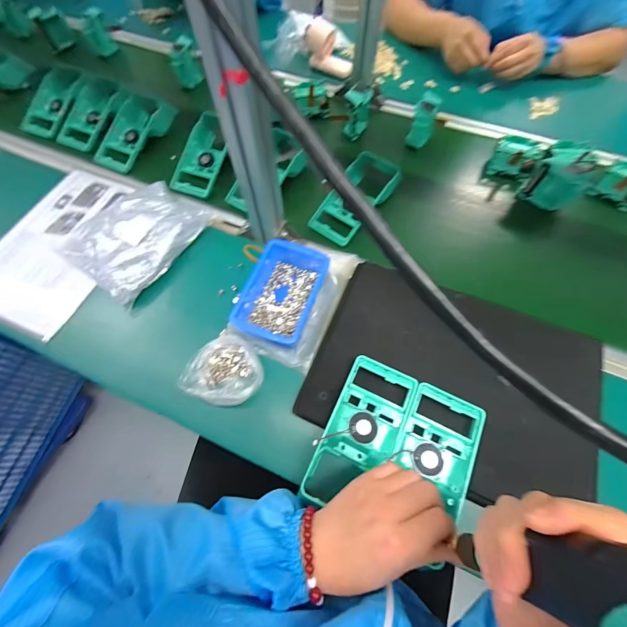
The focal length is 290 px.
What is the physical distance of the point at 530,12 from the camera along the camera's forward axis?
2.264 feet

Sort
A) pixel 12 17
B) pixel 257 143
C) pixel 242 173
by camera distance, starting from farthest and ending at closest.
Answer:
pixel 12 17 > pixel 242 173 > pixel 257 143

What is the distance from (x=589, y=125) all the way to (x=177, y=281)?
43.14 inches

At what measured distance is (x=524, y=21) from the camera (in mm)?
701

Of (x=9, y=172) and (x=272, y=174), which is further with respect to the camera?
(x=9, y=172)

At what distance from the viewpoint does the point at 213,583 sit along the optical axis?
0.25m

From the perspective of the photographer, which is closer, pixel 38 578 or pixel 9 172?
pixel 38 578

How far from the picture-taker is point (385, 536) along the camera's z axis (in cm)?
23.1

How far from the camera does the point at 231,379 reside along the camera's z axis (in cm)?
41.0

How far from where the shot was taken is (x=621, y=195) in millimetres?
524

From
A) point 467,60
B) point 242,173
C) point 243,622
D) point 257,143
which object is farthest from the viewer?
point 467,60

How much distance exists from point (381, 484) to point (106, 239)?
1.701 feet

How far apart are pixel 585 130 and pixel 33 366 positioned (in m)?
1.63

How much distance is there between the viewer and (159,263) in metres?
0.46

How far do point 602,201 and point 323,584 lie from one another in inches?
29.67

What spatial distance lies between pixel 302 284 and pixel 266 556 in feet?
1.09

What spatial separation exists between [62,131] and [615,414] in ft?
3.69

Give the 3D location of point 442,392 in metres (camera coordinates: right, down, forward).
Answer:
(0.157, 0.096, 0.355)

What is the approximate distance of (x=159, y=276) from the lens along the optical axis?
0.48m

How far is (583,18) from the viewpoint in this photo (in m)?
0.68

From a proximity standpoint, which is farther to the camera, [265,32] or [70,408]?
[70,408]

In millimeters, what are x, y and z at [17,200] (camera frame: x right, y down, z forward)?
(-764, -292, 752)

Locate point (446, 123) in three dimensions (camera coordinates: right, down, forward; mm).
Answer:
(270, -386, 592)
